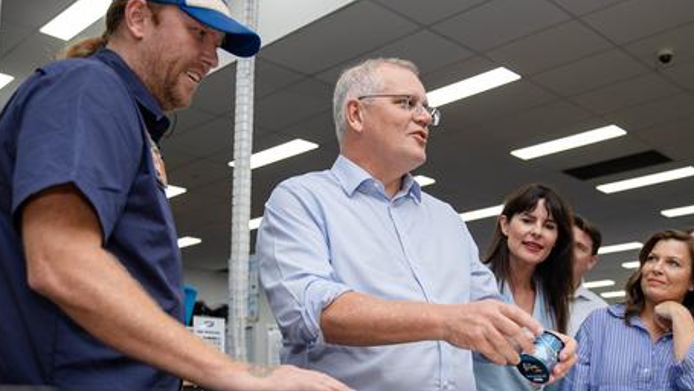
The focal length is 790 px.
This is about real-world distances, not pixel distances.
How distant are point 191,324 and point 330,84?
3.09 m

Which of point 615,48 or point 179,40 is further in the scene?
point 615,48

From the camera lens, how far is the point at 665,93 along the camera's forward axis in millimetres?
6696

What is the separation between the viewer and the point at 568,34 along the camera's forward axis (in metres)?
5.60

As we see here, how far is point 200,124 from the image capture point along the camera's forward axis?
7.59 metres

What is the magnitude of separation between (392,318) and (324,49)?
15.0 feet

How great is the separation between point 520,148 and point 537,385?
22.4ft

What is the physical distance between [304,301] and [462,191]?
8.51 metres

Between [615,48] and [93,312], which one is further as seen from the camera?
[615,48]

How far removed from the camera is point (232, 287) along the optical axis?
2415 mm

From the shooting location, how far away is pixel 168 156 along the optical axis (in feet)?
28.4

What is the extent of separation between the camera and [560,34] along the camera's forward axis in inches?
221

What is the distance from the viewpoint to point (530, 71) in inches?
246

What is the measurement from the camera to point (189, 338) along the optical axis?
1063 mm

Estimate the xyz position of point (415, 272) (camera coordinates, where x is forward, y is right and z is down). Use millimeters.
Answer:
(1907, 167, 187)

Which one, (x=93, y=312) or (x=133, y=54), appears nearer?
(x=93, y=312)

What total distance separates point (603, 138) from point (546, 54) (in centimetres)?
225

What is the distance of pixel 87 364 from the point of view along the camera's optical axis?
1.22 meters

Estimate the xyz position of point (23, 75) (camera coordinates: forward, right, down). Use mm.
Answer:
(7303, -2897, -1072)

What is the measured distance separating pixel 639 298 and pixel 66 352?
2.31 m

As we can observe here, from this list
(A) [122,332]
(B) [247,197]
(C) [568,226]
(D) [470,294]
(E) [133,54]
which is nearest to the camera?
(A) [122,332]

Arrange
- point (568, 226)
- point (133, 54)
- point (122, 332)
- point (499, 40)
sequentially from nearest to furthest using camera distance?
1. point (122, 332)
2. point (133, 54)
3. point (568, 226)
4. point (499, 40)

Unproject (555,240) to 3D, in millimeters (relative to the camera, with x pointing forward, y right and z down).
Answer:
(2948, 791, 170)
